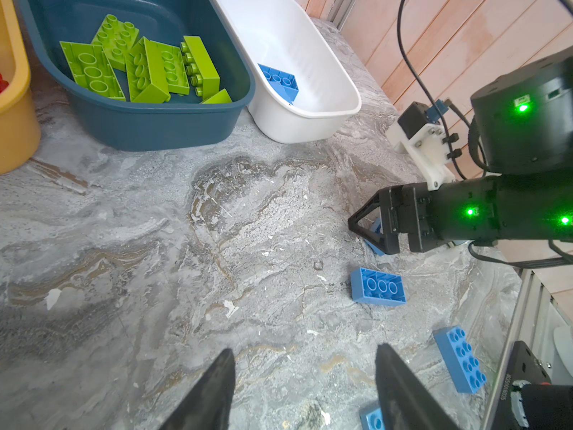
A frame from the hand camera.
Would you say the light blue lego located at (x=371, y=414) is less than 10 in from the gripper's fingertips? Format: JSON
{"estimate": true}
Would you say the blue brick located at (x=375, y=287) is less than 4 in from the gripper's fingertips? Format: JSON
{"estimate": false}
